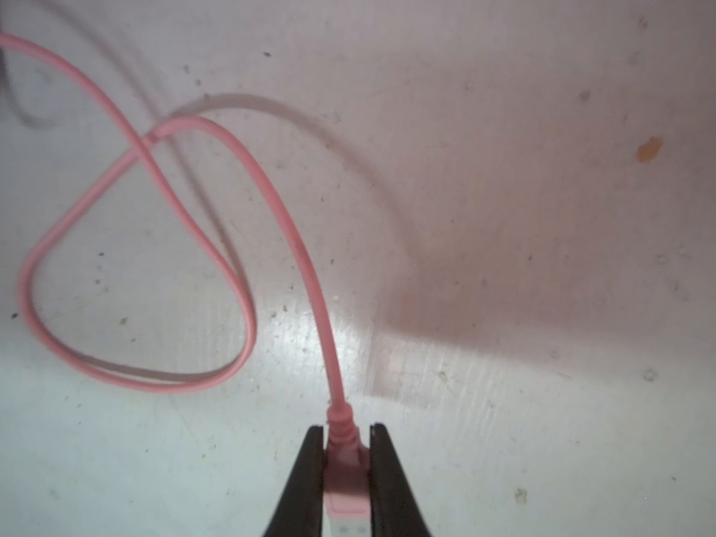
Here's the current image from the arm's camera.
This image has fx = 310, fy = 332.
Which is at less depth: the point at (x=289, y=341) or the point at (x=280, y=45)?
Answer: the point at (x=280, y=45)
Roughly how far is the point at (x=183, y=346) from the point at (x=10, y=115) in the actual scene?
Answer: 11.7 centimeters
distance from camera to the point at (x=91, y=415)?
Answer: 16.4 centimeters
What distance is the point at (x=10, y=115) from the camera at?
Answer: 12.7 centimeters
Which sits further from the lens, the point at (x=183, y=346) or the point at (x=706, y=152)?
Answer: the point at (x=183, y=346)
